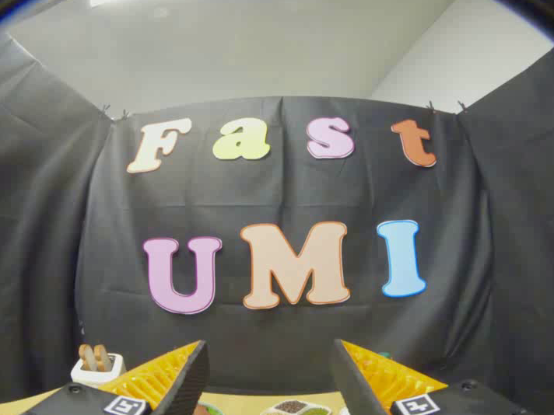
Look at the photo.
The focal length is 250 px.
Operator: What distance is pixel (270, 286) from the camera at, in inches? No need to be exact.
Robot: Along the camera's viewing axis, pixel (270, 286) is 30 inches out.
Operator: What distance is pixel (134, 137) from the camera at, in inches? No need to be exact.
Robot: Along the camera's viewing axis, pixel (134, 137) is 40 inches out.
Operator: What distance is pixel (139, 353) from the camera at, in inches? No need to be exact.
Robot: Along the camera's viewing axis, pixel (139, 353) is 27 inches out.
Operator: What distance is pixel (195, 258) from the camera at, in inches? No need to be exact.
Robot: Along the camera's viewing axis, pixel (195, 258) is 32 inches out.
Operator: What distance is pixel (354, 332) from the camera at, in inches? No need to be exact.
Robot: Along the camera's viewing axis, pixel (354, 332) is 27 inches out.
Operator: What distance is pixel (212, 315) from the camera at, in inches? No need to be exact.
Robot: Along the camera's viewing axis, pixel (212, 315) is 29 inches out.
